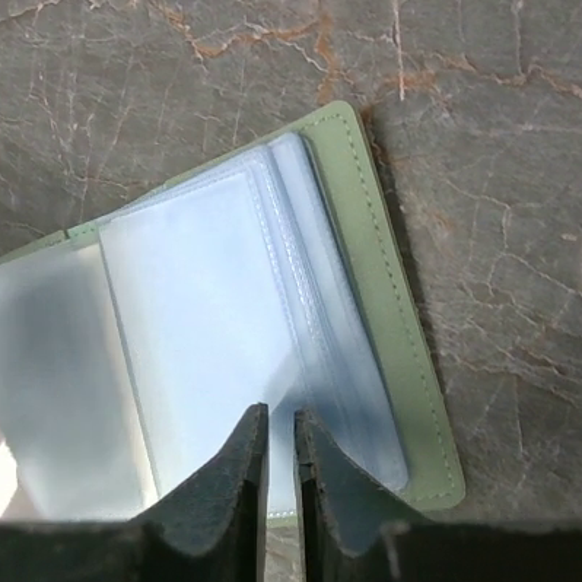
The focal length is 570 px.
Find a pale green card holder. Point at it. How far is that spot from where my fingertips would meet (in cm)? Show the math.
Where the fingertips would meet: at (279, 419), depth ~ 14.9 cm
Pale green card holder: at (334, 132), depth ~ 13.8 cm
Forward = object depth - fingertip depth = 13.8 - 14.9 = -1.1 cm
Right of the fingertips ~ 1.4 cm
Down from the fingertips ~ -7.1 cm
Total distance = sqrt(forward**2 + right**2 + down**2) = sqrt((-1.1)**2 + 1.4**2 + (-7.1)**2) = 7.3 cm
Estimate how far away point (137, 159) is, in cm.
17.4
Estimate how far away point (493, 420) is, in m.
0.139
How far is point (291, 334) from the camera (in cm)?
15.0
